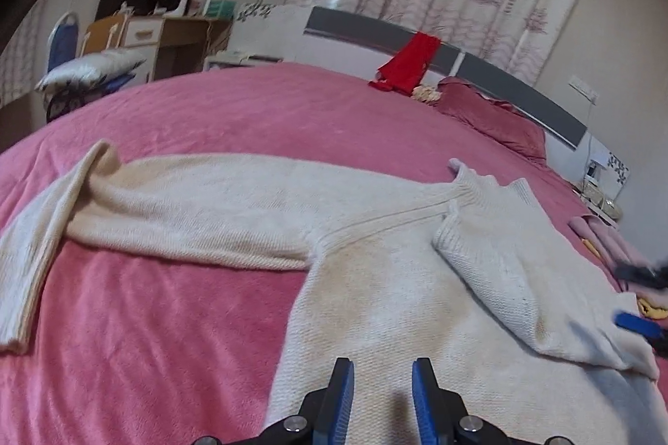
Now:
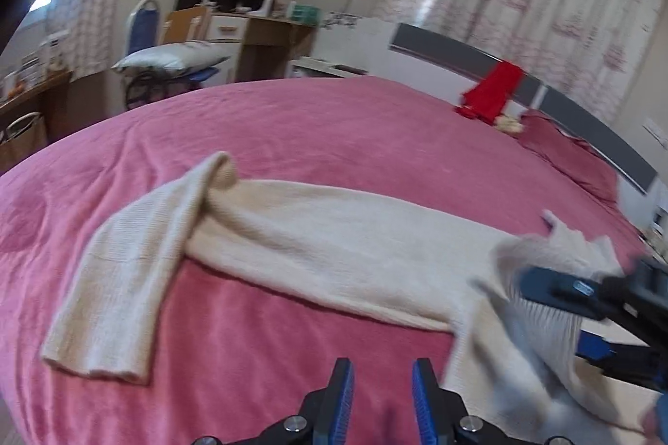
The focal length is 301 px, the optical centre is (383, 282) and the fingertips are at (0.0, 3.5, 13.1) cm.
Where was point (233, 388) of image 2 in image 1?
[90, 347]
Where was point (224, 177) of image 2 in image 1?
[104, 164]
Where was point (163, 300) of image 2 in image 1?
[44, 277]
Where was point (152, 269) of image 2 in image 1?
[38, 252]
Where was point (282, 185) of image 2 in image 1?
[157, 161]
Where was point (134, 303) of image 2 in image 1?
[23, 283]
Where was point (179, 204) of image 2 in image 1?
[64, 192]
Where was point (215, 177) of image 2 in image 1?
[97, 165]
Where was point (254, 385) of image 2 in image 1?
[107, 341]
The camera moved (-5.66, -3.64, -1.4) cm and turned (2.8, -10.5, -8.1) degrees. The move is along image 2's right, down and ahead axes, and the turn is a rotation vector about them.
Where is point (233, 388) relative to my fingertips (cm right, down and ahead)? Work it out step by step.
Match in image 1: (90, 347)
Lens distortion: too large to triangulate
Estimated depth: about 13.3 cm
Right of the camera: about -7.7 cm
Down from the camera: about 5.4 cm
Offset = (right, down, depth) - fingertips = (-7.7, 5.4, 13.3) - (0.0, 3.5, 13.1) = (-7.7, 1.9, 0.2) cm
If I closed now, would that point be between the fingertips? no
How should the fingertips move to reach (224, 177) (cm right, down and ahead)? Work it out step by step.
Match in image 1: (104, 164)
Lens distortion: too large to triangulate
Estimated depth: about 21.6 cm
Right of the camera: about -13.4 cm
Down from the camera: about -8.8 cm
Offset = (right, down, depth) - fingertips = (-13.4, -8.8, 21.6) - (0.0, 3.5, 13.1) = (-13.4, -12.3, 8.5) cm
If I closed now, would that point be between the fingertips? no
